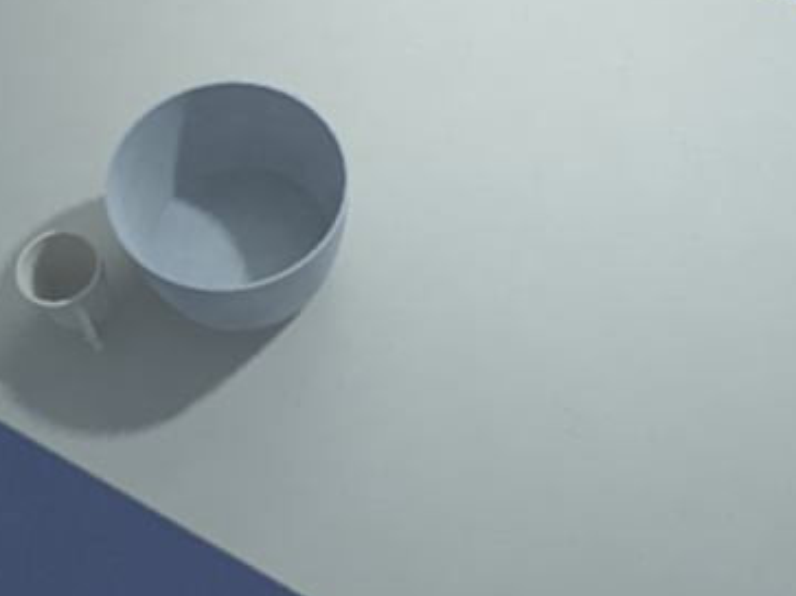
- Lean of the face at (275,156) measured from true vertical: 11 degrees
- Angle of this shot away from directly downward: 23 degrees
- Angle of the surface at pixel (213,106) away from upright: 3 degrees
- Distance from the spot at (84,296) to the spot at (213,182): 0.228 meters
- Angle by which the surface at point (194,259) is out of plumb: 90 degrees
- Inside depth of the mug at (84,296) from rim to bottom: 0.086 meters
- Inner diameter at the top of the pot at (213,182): 0.239 meters
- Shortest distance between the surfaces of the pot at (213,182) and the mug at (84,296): 0.027 meters
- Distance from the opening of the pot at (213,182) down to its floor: 0.145 meters
